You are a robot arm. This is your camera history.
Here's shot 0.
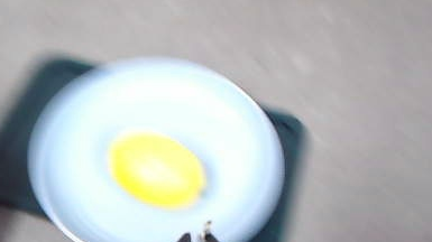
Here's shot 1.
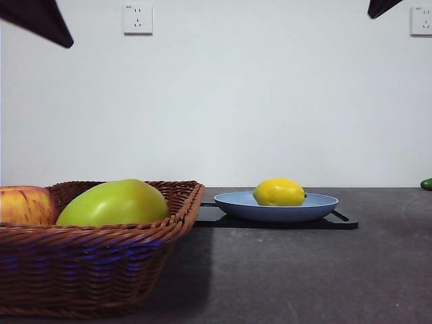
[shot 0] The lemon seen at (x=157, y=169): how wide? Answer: 5.3cm
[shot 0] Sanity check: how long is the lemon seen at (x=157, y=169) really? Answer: Approximately 7.9cm.
